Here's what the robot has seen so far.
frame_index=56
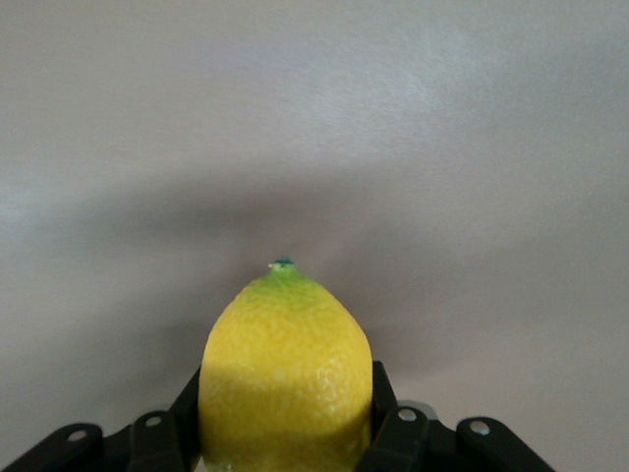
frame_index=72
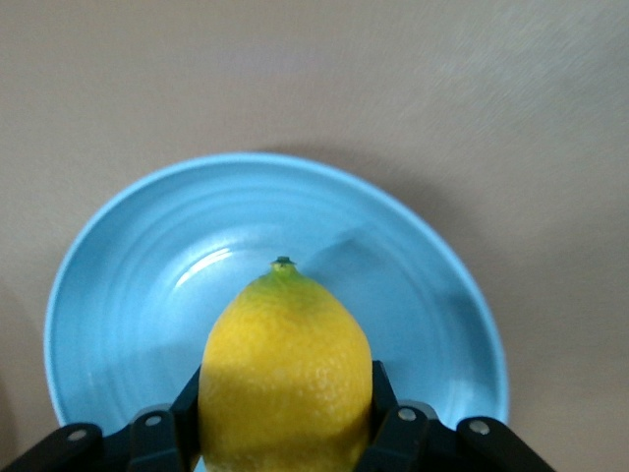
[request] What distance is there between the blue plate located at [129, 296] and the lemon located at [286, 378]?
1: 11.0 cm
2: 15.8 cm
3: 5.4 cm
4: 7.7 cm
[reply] 1
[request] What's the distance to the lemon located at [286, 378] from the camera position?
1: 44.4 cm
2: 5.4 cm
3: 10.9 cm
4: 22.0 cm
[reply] 3
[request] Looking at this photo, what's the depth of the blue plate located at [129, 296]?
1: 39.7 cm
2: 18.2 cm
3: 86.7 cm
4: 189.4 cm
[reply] 2
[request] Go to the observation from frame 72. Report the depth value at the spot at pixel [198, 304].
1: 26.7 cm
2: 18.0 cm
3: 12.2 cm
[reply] 2
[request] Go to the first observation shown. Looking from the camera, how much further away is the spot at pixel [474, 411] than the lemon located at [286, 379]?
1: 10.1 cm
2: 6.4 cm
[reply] 1
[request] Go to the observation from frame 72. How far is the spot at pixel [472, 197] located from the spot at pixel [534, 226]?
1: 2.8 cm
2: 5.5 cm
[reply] 1
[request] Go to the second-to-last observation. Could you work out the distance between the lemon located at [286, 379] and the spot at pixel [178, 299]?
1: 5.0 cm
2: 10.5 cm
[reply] 2
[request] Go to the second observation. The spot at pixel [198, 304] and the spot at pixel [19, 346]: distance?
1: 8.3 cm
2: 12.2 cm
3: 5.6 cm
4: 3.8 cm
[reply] 2
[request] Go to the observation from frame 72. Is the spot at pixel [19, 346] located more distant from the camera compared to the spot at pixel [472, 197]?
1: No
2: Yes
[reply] 2
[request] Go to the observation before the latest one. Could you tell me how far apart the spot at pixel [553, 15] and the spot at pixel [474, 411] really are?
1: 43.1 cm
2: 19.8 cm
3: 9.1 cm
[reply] 2
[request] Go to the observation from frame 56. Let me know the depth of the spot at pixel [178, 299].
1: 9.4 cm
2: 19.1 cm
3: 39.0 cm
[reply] 2
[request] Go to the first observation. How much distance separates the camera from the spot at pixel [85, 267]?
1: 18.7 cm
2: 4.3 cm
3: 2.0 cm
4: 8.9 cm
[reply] 1
